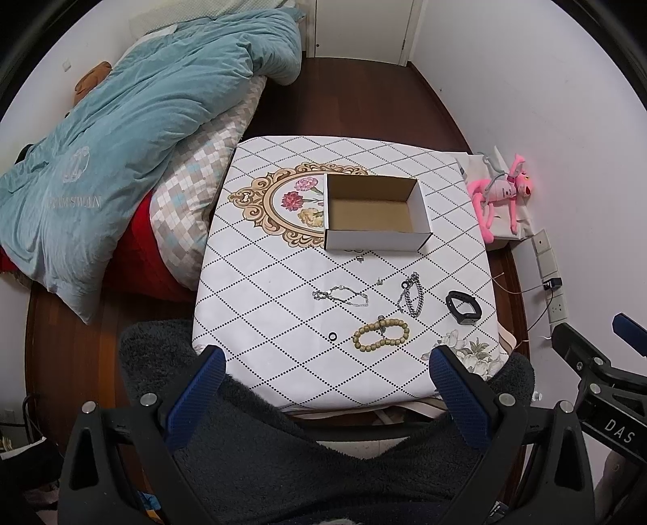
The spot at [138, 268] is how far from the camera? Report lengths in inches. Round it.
roughly 19 inches
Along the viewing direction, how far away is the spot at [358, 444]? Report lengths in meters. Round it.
roughly 0.34 meters
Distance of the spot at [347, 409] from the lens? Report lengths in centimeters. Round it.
roughly 37 centimeters
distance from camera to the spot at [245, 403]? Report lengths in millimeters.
roughly 312 millimeters
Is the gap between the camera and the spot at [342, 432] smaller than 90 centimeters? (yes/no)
yes
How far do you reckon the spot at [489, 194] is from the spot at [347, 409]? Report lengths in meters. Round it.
roughly 0.92 meters
